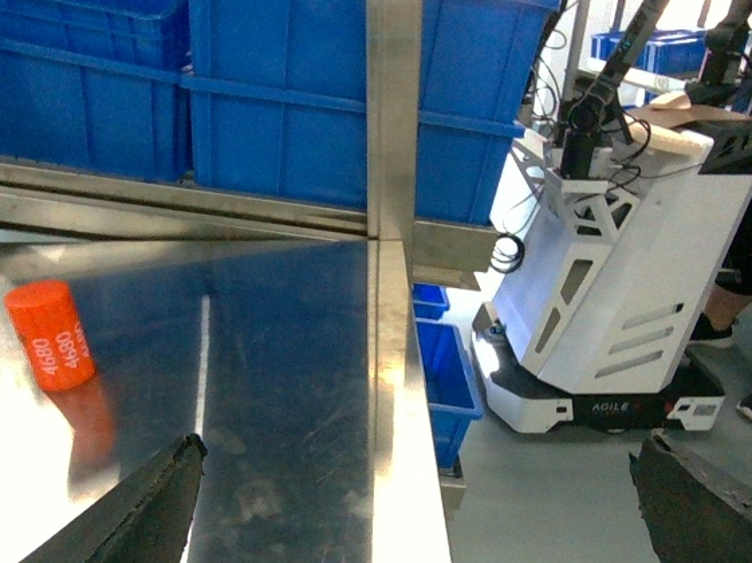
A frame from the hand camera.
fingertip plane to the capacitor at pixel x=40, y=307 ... 290 mm
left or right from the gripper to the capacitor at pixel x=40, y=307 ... left
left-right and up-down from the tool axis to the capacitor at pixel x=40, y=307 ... 268 mm to the left and 124 mm down
